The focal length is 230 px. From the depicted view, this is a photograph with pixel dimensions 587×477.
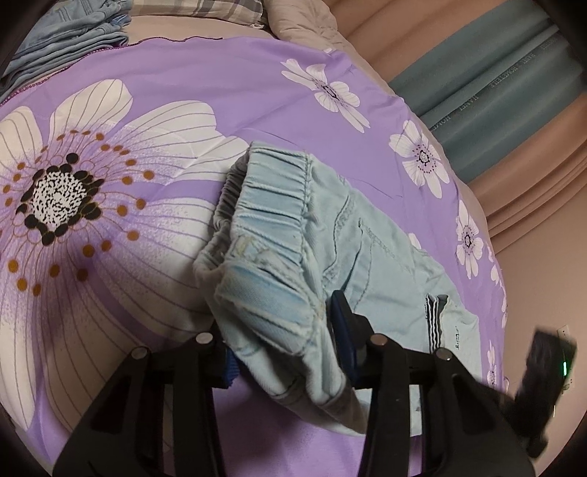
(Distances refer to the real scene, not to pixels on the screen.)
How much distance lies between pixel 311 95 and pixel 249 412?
1.340 feet

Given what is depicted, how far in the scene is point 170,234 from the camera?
9.5 cm

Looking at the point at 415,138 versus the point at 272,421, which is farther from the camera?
the point at 415,138

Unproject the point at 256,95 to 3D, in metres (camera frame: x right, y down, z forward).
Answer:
(-0.042, -0.161, 0.212)

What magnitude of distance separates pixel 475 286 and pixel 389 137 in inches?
19.90

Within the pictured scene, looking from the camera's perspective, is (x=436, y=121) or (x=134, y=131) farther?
(x=436, y=121)

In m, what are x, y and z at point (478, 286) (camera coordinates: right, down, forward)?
(0.585, 0.148, 0.526)

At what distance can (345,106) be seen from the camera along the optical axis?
16.85 inches

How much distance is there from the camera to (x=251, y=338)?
78 mm

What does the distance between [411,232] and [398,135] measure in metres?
0.362

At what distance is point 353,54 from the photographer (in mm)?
794

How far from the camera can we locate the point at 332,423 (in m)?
0.085

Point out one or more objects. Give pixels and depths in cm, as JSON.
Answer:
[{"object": "purple flowered bedspread", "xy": [220, 92], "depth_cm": 17.3}]

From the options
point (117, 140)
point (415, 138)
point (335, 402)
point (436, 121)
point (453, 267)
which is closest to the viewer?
point (335, 402)

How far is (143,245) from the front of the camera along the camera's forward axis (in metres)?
0.084

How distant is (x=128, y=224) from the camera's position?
82 mm

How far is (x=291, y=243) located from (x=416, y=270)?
0.189 m

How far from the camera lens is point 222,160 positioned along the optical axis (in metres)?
0.138
